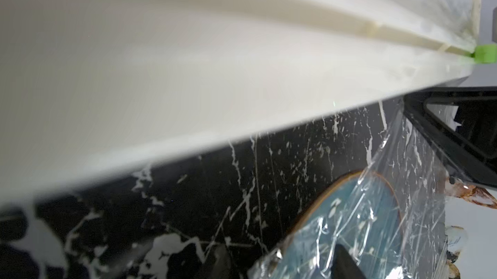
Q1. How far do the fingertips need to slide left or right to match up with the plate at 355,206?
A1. 6.6 centimetres to the right

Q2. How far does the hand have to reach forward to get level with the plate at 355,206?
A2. 9.3 centimetres

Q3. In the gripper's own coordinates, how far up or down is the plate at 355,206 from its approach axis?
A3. 6.7 centimetres down

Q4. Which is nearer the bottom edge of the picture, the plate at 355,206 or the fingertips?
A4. the fingertips

